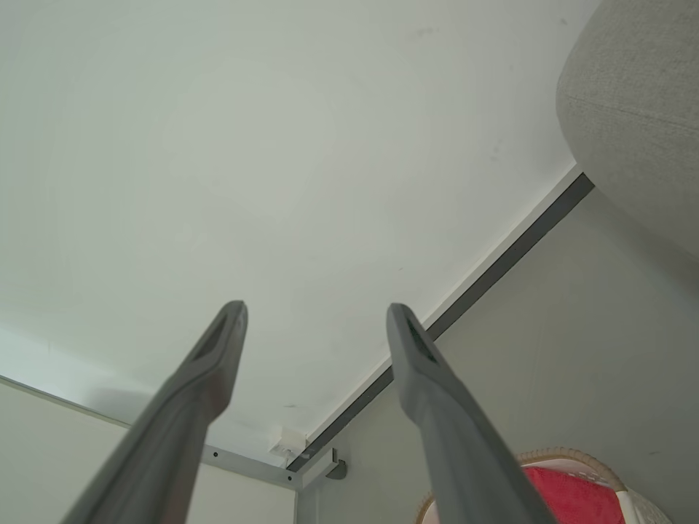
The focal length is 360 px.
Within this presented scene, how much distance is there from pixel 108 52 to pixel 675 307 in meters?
0.897

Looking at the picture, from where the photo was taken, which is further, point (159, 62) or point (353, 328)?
point (353, 328)

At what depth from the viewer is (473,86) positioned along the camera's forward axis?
60.5 centimetres

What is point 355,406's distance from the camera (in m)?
0.995

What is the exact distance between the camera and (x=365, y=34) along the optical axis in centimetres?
55.9

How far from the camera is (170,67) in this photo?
56.1 centimetres

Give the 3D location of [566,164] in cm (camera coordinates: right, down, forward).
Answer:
(38.9, -17.5, 67.8)

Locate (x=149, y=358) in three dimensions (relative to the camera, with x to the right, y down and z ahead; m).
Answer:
(-0.525, 0.252, 0.883)

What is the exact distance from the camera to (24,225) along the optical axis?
671 mm

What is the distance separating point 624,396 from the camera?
18.81 inches

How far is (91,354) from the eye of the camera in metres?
0.863

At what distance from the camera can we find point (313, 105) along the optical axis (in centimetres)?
60.4

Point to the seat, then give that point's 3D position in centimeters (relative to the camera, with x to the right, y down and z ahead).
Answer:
[678,123], at (21.7, -9.2, 24.7)

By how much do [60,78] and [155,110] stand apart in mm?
156

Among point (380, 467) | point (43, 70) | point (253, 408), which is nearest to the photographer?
point (43, 70)

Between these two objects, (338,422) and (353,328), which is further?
(338,422)

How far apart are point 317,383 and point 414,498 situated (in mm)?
372

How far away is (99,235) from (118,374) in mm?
434
